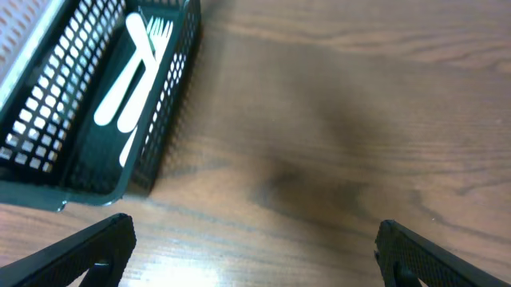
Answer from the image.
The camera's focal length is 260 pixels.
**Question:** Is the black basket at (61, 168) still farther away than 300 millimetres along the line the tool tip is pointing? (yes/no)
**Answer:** no

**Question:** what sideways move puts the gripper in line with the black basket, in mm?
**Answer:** Should be 207 millimetres to the left.

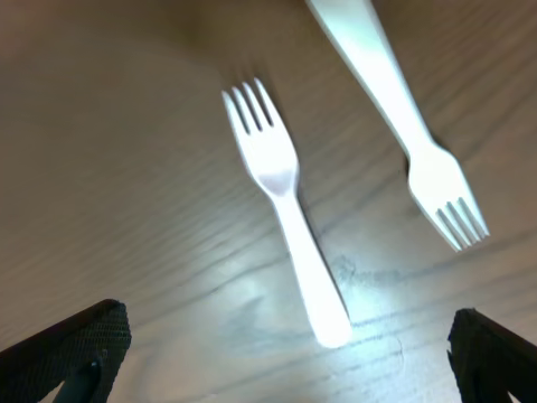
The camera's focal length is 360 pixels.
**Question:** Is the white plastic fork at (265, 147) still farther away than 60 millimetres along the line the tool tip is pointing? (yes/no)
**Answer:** yes

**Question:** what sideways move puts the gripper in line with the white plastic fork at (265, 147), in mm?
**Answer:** Should be 11 millimetres to the left.

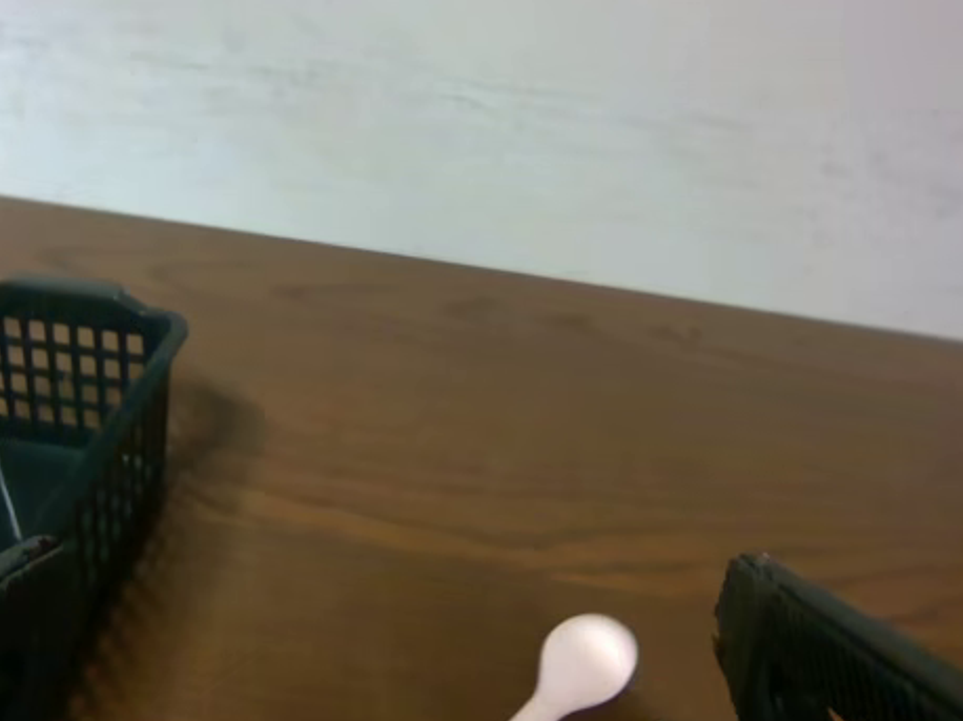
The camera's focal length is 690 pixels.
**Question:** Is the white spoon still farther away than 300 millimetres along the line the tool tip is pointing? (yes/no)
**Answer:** no

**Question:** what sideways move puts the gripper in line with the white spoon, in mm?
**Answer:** Should be 79 millimetres to the right.

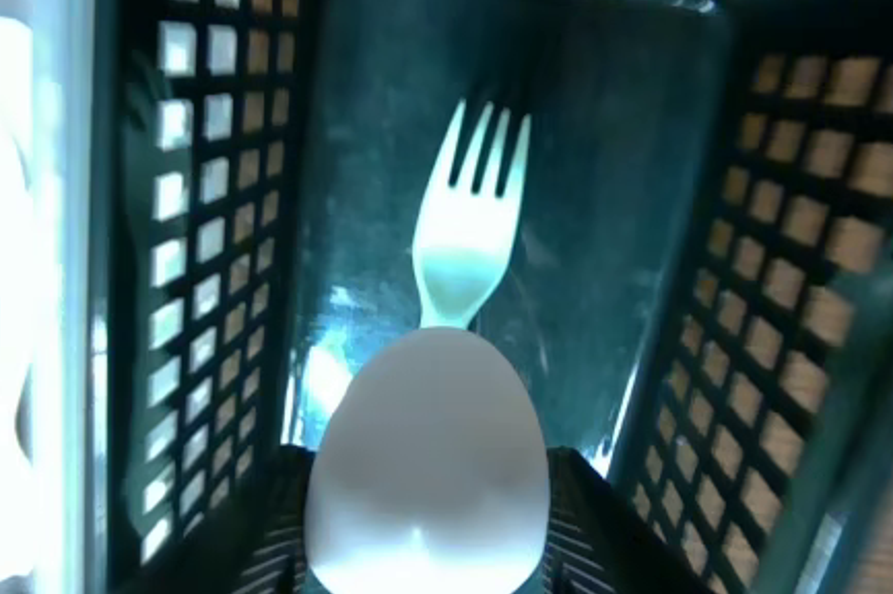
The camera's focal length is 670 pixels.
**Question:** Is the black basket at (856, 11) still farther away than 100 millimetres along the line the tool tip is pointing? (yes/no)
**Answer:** no

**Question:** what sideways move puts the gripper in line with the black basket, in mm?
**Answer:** Should be 75 millimetres to the right.

